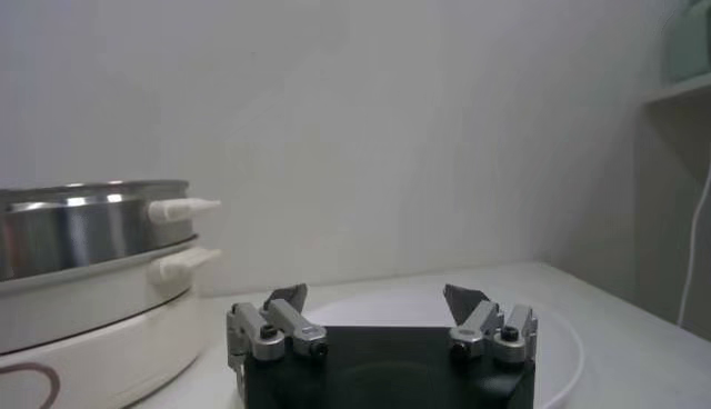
<question>distance from camera to the plate located at column 562, row 332? Reply in plain English.</question>
<answer>It's 37.4 cm away.</answer>
<question>Between the steamer located at column 77, row 223 and the plate located at column 562, row 332, what's the distance? Reply in plain English.</question>
<answer>Straight line: 48.5 cm.</answer>
<question>Of the two, the steamer located at column 77, row 223 and pixel column 247, row 189, which is closest to the camera? Reply in plain English.</question>
<answer>The steamer located at column 77, row 223.</answer>
<question>Could you check which is nearer to the camera, pixel column 151, row 371 or pixel column 346, row 335? Reply in plain English.</question>
<answer>Pixel column 346, row 335 is nearer.</answer>
<question>Is pixel column 297, row 186 more than 200 cm from where the picture was taken? Yes or no?</question>
<answer>No.</answer>
<question>How much further from the camera does pixel column 570, row 59 appear to be than pixel column 68, row 209? Reply in plain English.</question>
<answer>36.1 cm farther.</answer>
